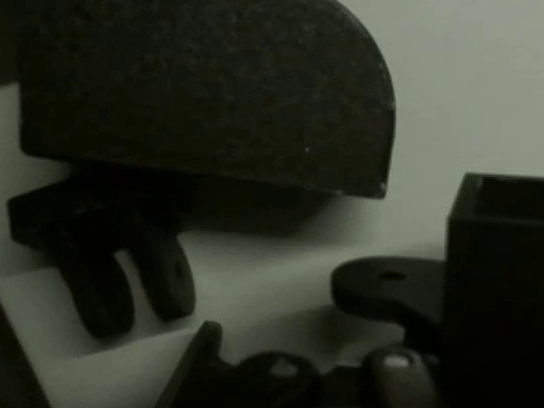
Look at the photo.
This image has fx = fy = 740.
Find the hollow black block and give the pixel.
538,295
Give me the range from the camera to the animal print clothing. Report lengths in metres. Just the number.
no animal print clothing in this image
